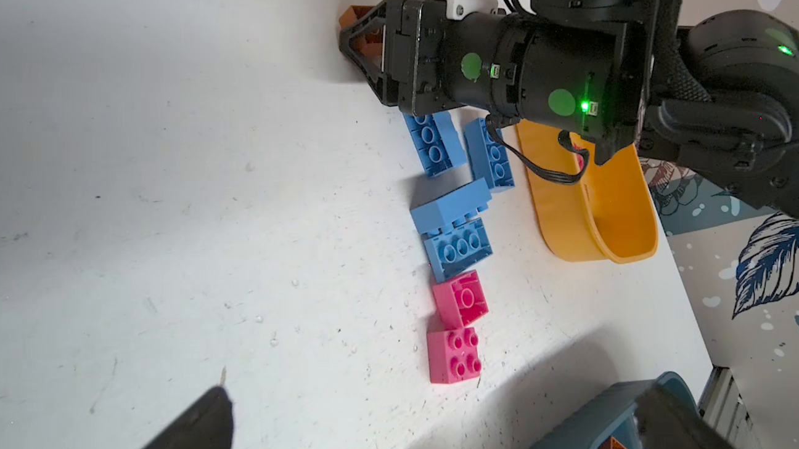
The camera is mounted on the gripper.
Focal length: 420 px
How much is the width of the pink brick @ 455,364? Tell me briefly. Somewhere near 36 millimetres.
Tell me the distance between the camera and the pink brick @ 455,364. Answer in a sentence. The pink brick @ 455,364 sits about 283 millimetres away.
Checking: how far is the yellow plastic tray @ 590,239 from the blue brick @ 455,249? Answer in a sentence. My estimate is 143 millimetres.
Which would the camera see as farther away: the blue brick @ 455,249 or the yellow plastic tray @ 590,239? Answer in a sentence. The yellow plastic tray, it's more distant.
